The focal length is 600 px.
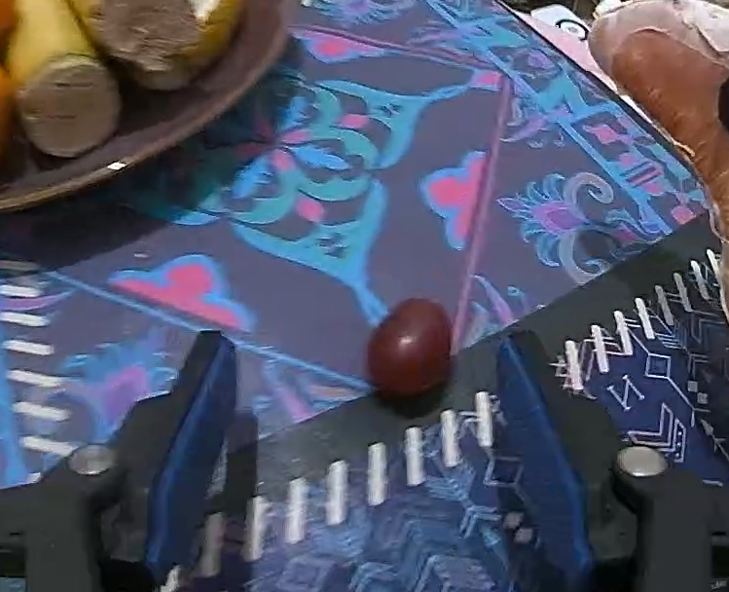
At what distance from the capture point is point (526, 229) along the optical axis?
18.1 cm

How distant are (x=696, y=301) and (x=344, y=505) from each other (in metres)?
0.123

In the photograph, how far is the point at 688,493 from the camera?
7.1 cm

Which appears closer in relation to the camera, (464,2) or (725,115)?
(725,115)

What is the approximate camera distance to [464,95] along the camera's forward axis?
216 mm

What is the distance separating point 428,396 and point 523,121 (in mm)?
117

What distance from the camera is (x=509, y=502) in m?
0.132

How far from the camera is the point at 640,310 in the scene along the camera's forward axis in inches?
6.51

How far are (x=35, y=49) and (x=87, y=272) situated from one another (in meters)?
0.075

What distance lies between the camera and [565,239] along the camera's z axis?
0.591 ft

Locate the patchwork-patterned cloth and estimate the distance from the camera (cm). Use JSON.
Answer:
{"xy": [348, 189], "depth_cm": 18.7}

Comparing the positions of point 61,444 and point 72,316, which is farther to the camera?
point 72,316

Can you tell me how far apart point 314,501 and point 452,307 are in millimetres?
66

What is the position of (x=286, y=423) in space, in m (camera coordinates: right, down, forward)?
(-0.018, 0.031, 0.141)

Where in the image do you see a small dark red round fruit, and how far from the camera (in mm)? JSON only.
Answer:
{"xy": [410, 331], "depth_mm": 141}

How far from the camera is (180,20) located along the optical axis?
6.50 inches

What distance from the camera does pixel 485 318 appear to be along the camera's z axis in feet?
0.533

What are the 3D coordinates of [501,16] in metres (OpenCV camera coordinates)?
(0.064, -0.128, 0.250)

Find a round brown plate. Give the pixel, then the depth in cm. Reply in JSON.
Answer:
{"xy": [213, 109], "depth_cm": 16.9}

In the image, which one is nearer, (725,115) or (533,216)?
(725,115)
